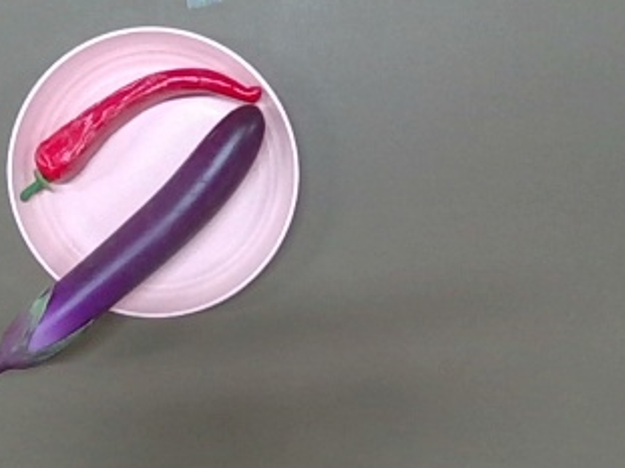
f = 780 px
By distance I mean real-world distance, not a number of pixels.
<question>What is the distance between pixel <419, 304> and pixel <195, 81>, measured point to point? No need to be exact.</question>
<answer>Approx. 22 centimeters</answer>
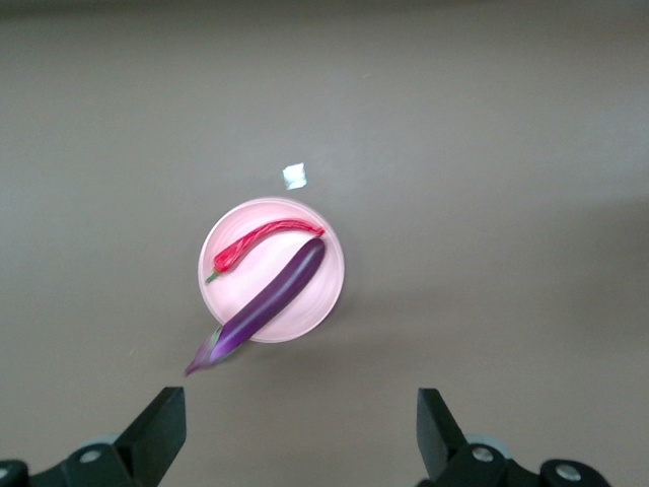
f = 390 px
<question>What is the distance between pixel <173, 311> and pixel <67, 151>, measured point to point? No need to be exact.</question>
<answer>Approx. 27 centimeters</answer>
